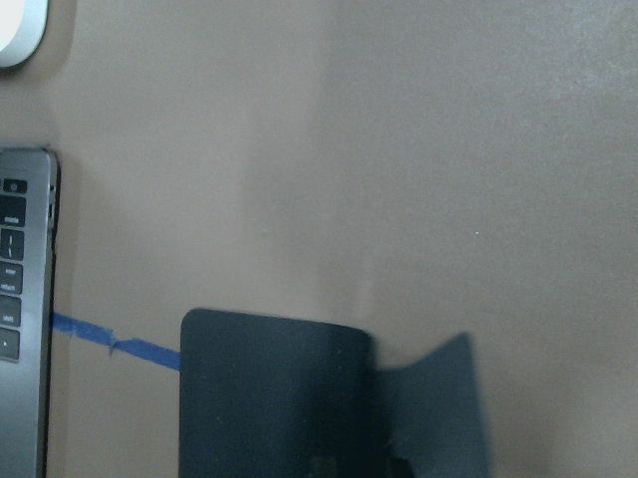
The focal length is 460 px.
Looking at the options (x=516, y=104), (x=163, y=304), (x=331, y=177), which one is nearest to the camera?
(x=516, y=104)

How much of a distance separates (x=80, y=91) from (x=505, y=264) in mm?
234

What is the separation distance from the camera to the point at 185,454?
9.41 inches

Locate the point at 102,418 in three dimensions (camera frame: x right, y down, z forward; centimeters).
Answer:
(-12.0, 10.0, 25.4)

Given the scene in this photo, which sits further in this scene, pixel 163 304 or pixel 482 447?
pixel 163 304

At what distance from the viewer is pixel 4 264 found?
0.853 feet

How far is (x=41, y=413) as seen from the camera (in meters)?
0.259

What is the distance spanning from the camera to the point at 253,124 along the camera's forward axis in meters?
0.223

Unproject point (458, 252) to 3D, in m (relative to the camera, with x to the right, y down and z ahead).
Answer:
(0.059, 0.006, 0.198)

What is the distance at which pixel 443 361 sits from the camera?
0.659 feet

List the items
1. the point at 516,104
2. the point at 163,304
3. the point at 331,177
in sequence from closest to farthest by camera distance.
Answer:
the point at 516,104
the point at 331,177
the point at 163,304

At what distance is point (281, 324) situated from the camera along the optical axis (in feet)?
0.726

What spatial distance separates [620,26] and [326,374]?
18.9 cm

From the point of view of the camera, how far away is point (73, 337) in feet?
0.846

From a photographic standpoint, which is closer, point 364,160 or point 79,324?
point 364,160

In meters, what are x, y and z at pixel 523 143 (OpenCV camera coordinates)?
(0.084, -0.039, 0.190)

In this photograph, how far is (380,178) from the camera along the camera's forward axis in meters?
0.207

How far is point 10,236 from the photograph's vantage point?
25.7 cm

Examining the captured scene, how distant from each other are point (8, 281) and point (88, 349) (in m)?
0.061

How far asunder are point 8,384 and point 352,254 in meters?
0.215

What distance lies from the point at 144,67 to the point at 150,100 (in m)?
0.017

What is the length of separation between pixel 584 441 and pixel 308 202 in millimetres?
154
